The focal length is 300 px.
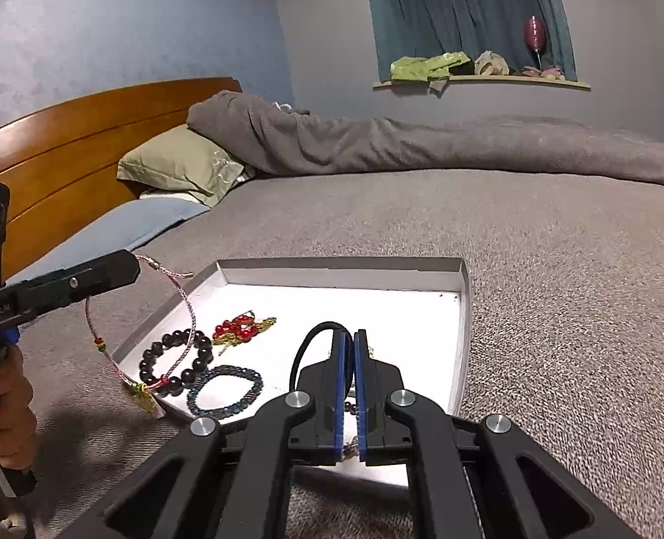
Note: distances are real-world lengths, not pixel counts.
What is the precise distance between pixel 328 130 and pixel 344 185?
0.845 feet

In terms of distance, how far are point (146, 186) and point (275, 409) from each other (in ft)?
4.024

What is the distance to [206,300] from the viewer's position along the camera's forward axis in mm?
352

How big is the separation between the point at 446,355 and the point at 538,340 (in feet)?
0.250

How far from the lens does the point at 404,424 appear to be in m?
0.073

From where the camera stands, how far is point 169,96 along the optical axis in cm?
109.0

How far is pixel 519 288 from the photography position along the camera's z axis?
24.8 centimetres

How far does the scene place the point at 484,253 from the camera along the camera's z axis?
32.2 cm

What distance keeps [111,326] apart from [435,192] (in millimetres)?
609

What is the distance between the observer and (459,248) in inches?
13.71

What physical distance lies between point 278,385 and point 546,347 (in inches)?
8.08

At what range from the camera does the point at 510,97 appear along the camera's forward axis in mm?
1582

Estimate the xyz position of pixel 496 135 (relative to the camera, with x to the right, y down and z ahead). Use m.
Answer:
(0.410, -0.338, 0.621)

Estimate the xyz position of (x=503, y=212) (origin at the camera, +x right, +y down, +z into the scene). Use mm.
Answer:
(270, -91, 416)

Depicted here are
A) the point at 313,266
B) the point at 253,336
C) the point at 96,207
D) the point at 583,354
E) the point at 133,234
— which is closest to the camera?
the point at 583,354

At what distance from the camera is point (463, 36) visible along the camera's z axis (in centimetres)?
185.0

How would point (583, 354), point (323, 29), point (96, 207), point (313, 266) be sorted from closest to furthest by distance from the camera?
point (583, 354)
point (313, 266)
point (96, 207)
point (323, 29)

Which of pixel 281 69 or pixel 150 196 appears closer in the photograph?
pixel 150 196

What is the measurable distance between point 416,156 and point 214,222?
52.7cm

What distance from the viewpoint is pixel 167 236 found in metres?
0.662

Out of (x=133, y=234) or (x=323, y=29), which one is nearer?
(x=133, y=234)

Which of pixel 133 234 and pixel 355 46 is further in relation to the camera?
pixel 355 46

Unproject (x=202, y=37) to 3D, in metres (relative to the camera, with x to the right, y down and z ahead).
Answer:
(-0.770, -1.343, 1.245)
